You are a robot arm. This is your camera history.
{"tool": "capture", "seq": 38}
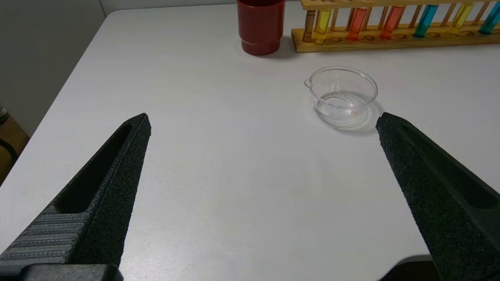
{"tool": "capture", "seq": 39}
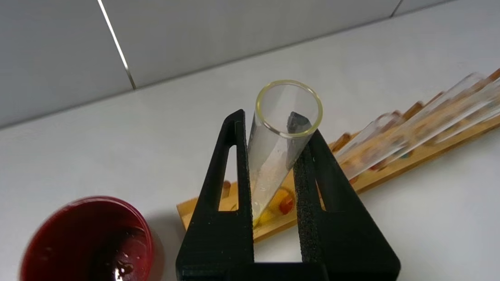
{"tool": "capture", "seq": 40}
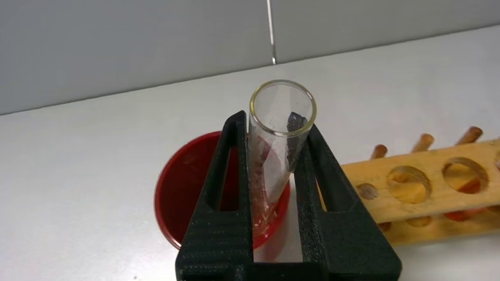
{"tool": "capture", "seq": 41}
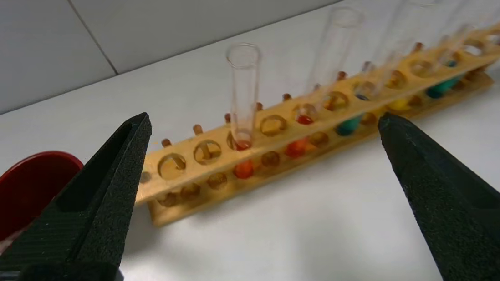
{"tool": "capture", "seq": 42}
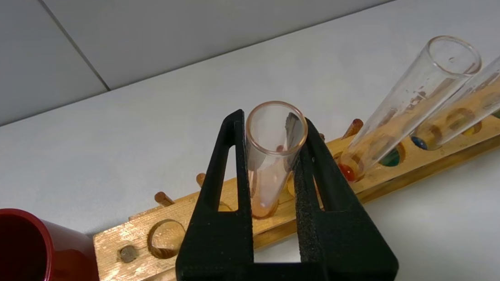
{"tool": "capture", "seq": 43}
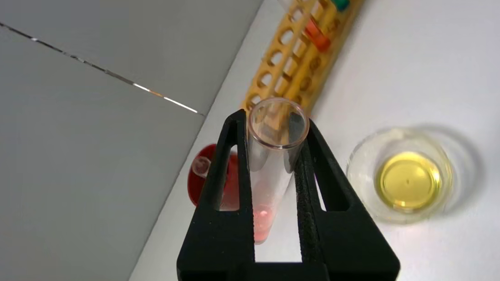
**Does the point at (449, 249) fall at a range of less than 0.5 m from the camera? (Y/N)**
Y

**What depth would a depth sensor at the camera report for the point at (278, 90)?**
0.426 m

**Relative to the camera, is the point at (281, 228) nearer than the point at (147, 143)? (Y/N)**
Y

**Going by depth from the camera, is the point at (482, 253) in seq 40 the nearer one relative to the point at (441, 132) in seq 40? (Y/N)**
Y

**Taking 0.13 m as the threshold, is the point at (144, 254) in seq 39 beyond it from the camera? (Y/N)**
Y

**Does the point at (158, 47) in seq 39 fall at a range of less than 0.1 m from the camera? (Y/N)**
N

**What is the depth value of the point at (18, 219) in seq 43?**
0.425 m

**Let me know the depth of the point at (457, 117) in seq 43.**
0.276 m

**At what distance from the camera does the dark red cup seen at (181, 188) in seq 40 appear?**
0.200 m

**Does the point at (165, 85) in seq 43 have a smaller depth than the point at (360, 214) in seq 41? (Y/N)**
N

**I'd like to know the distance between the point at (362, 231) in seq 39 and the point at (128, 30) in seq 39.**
0.284 m

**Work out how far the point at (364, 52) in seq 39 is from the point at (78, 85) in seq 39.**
0.381 m

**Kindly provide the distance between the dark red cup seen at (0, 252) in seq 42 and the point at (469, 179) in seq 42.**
0.381 m

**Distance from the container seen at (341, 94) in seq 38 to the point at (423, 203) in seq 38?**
0.357 m

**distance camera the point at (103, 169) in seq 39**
0.311 m

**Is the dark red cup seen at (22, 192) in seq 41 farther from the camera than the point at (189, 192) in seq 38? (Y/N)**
N

